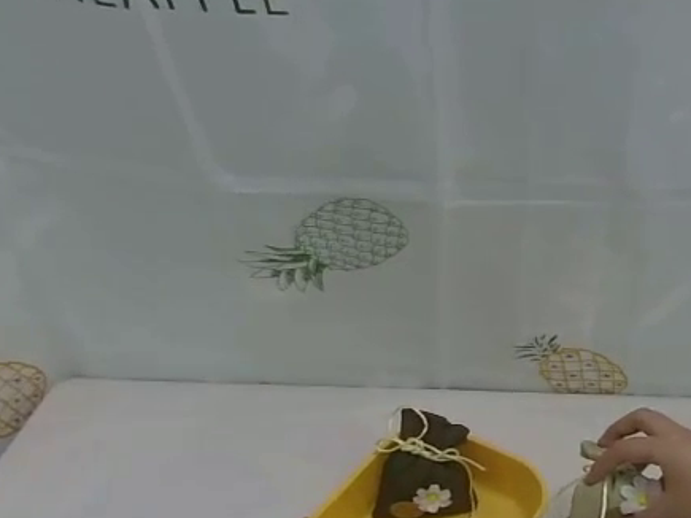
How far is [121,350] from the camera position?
0.82 metres

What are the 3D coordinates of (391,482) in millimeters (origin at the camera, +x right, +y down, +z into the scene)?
(38, 219, 639)

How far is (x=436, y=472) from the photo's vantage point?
0.62 m

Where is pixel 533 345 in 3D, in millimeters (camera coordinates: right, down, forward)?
(187, 97, 716)

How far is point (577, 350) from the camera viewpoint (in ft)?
2.35

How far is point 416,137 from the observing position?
1.827 feet

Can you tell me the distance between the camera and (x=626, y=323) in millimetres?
681

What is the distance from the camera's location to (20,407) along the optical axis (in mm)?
830

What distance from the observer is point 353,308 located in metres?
0.71

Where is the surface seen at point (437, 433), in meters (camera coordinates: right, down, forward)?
(0.077, 0.169, 0.624)

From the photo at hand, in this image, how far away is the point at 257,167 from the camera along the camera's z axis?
60.7cm

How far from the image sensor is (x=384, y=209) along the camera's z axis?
2.011 ft
